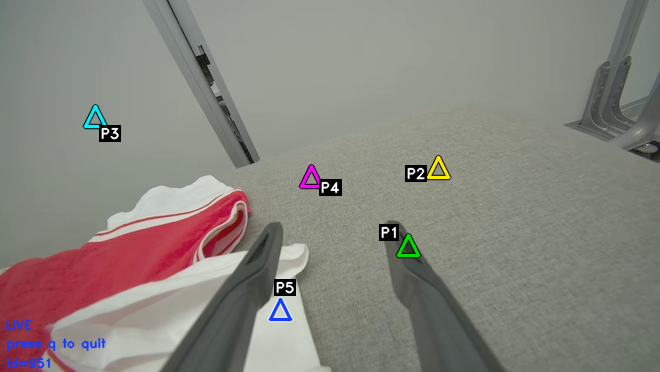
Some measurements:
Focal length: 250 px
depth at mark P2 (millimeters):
231
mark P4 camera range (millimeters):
271
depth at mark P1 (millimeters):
91
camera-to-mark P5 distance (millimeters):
147
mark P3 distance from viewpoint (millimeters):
512
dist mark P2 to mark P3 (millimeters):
666
